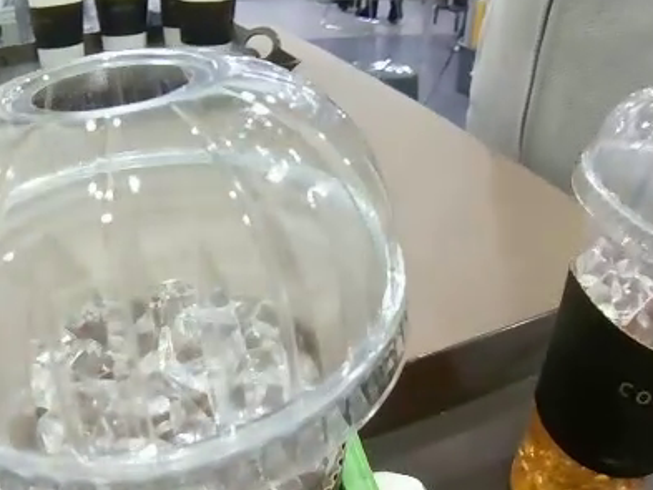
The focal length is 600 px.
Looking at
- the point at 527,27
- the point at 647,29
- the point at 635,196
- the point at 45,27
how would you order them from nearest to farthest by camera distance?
the point at 635,196 → the point at 647,29 → the point at 527,27 → the point at 45,27

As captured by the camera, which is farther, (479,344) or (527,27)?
(527,27)

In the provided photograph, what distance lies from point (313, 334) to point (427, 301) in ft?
0.94

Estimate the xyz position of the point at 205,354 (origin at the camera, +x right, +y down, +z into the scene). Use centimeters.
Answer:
(-1.8, 1.6, 8.8)

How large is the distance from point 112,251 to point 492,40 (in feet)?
1.97

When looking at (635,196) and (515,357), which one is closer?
(635,196)

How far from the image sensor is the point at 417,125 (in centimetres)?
62.9

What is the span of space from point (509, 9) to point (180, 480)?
1.946ft

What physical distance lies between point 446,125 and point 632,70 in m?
0.22

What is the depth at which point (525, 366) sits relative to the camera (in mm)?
311

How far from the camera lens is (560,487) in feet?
0.70

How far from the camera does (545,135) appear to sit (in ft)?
1.80

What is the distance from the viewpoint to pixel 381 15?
555.1 centimetres

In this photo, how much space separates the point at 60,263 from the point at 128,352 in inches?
0.69

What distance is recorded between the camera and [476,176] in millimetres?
528

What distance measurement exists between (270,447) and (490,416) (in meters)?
0.23

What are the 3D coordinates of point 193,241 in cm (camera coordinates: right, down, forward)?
(-2.0, -0.1, 8.9)

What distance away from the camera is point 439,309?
1.202ft

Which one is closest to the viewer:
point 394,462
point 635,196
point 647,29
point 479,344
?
point 635,196

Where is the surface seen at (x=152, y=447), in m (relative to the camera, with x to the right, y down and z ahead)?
(-0.025, 0.030, 0.082)

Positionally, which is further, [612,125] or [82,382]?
[612,125]

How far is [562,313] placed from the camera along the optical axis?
0.21 m

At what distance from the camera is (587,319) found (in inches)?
7.28
